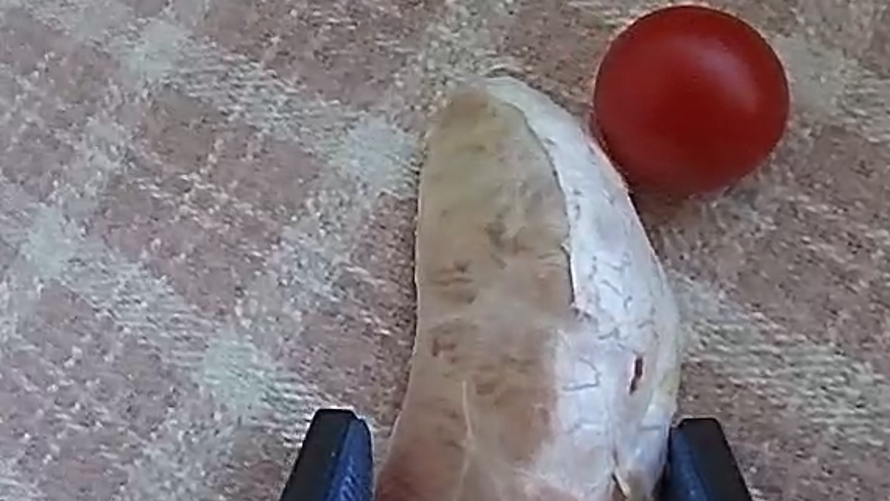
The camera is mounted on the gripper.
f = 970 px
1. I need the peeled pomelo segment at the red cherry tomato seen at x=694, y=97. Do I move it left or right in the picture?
Right.
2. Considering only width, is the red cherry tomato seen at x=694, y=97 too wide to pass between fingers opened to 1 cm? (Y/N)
Y.
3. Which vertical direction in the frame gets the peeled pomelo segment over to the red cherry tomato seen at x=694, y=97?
Up.
